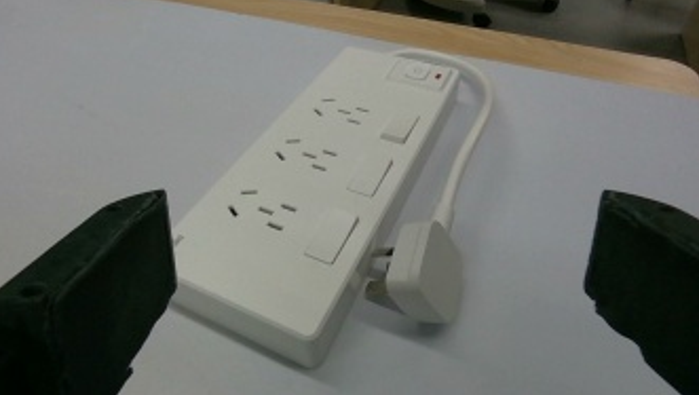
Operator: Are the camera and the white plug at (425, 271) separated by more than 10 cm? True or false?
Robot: true
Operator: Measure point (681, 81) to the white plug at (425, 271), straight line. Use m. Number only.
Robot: 0.341
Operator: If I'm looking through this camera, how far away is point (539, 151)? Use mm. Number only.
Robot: 289
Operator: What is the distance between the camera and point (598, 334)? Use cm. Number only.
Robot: 20.4
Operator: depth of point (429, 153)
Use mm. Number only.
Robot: 282
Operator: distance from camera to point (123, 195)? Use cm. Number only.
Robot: 25.8
